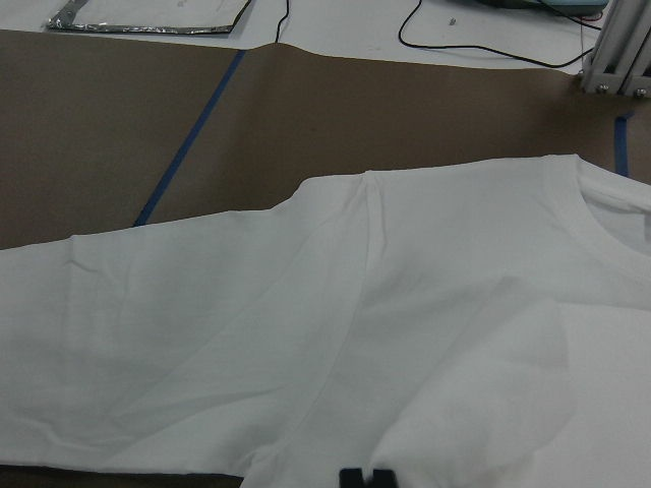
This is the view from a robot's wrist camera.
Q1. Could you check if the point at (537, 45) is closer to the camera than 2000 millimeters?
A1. yes

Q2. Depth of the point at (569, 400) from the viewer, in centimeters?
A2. Its depth is about 26.1 centimeters.

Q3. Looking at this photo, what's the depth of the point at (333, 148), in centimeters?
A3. Estimated at 45.0 centimeters.

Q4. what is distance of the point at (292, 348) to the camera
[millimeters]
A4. Roughly 339 millimeters from the viewpoint.

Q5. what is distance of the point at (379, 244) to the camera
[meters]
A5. Approximately 0.382 meters.

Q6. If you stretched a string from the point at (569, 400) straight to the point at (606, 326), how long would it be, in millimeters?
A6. It comes to 90 millimeters.

